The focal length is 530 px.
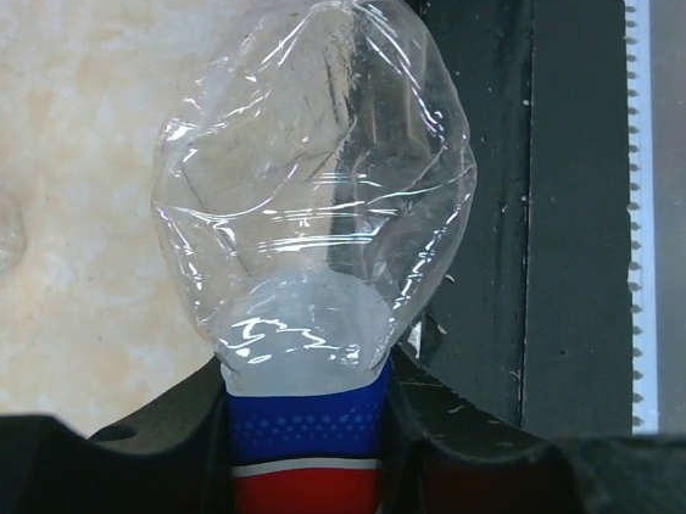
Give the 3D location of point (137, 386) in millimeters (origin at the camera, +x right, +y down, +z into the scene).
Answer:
(-101, 64, 252)

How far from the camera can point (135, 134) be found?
0.282m

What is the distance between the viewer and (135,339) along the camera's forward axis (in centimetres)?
25.7

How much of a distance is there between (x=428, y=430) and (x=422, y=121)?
0.053 metres

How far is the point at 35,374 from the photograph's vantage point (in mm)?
249

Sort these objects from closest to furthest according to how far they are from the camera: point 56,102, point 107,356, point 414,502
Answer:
point 414,502 < point 107,356 < point 56,102

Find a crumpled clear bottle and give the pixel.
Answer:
[312, 193]

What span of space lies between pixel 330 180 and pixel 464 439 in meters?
0.046

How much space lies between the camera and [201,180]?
3.46 inches

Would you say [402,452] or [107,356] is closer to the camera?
[402,452]

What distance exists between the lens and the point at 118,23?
29.6 centimetres

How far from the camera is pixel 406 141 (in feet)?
0.307

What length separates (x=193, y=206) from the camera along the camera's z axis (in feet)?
0.289

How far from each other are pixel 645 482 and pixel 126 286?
10.34 inches

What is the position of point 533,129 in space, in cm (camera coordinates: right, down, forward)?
(10.2, -6.9, 29.2)

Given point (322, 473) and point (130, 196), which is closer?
point (322, 473)

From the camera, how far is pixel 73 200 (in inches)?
10.66

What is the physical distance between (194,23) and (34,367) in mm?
207
